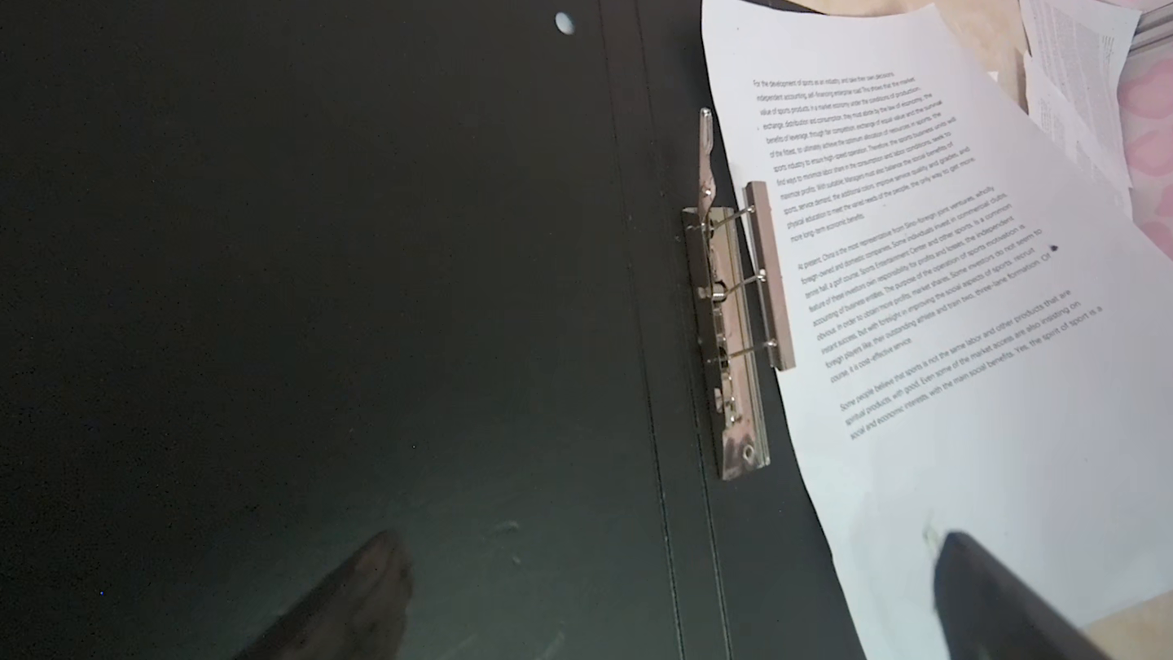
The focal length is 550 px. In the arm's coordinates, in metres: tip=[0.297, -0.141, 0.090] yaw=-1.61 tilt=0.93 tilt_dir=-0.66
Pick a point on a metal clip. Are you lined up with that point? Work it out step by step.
Metal clip: pixel (739, 303)
Spot straight below the gripper: (487, 503)
Error right in the image ≈ 0.096 m
Error up in the image ≈ 0.061 m
Image right, in the arm's axes = (cos(yaw), sin(yaw)) = (cos(-1.61), sin(-1.61)) = (-0.039, -0.999)
Image up, in the arm's axes = (-sin(yaw), cos(yaw)) = (0.999, -0.039)
Move = error right × image right + error up × image up = 0.096 × (-0.039, -0.999) + 0.061 × (0.999, -0.039) = (0.057, -0.098) m
Target = tip + move = (0.297, -0.141) + (0.057, -0.098) = (0.354, -0.239) m
Distance to move = √(0.057² + (-0.098)²) = 0.113 m
Lined up (within 0.02 m)? 0.113 ≥ 0.02, so no
